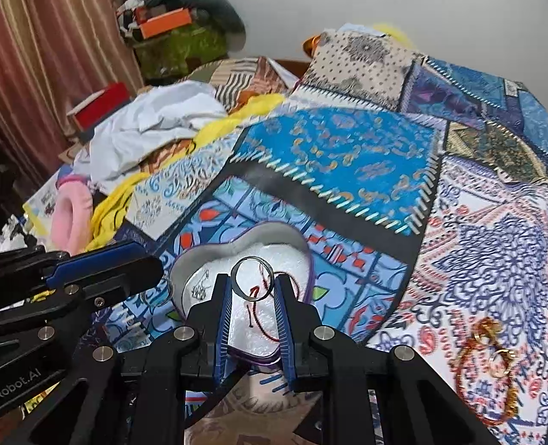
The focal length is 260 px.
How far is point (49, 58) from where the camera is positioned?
0.892 metres

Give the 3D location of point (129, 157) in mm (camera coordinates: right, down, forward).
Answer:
(-356, -162, 571)

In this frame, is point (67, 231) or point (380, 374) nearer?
point (380, 374)

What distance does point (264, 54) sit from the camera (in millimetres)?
1445

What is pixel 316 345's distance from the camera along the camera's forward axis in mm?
77

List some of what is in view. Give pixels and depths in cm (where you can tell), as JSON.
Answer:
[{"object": "plain silver ring", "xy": [254, 278]}, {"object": "curtain", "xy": [1, 42]}, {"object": "box", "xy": [253, 231], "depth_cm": 19.3}, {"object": "red thread", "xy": [256, 316]}]

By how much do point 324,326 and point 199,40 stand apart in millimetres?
1647

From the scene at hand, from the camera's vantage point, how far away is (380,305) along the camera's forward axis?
17.4 cm

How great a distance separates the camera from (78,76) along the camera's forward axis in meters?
1.105

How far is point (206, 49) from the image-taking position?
1306 millimetres

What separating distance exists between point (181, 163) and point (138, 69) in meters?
1.578

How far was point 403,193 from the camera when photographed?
0.239 metres

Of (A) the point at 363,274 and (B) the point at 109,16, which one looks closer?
(A) the point at 363,274

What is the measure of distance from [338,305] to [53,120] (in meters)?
1.734

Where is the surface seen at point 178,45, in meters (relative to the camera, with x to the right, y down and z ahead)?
(-0.497, -0.970, 1.142)

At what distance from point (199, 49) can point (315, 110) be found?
1368 millimetres

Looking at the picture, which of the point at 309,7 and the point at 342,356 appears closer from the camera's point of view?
the point at 342,356

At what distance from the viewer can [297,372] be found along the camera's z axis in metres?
0.069
